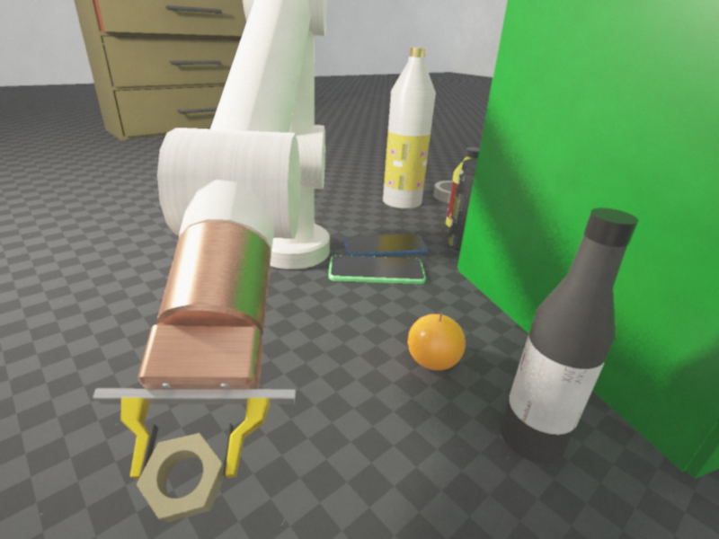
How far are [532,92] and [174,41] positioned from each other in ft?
4.03

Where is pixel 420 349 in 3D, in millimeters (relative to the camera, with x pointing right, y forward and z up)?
(66, 458, -88)

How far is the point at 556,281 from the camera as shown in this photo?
0.49 m

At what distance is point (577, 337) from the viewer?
316 millimetres

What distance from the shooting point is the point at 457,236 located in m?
0.74

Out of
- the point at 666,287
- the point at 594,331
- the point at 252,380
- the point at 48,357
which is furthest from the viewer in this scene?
the point at 48,357

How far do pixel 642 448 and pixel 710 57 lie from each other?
34.4cm

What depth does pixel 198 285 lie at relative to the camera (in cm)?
27.0

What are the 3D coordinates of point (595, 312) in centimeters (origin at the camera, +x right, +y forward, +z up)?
(17.4, 31.0, -3.2)

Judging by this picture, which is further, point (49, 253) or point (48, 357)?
point (49, 253)

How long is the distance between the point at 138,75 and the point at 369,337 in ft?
3.99

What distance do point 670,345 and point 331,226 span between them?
1.885 feet

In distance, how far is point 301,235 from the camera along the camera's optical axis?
66.6 centimetres

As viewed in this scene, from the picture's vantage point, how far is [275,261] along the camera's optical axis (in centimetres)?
66.0

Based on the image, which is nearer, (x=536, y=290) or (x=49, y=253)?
(x=536, y=290)

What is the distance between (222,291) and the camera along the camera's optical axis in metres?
0.27

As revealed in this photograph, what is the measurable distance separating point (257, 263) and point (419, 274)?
0.39 metres

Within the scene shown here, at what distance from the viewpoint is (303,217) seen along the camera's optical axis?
0.65 meters

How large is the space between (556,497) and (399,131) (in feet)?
2.26

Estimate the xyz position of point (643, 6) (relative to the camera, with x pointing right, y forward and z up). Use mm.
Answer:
(244, 359, 225)

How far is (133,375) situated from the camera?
0.45m

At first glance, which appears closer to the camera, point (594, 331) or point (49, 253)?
point (594, 331)

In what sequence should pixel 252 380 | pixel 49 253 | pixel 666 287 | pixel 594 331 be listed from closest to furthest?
pixel 252 380, pixel 594 331, pixel 666 287, pixel 49 253
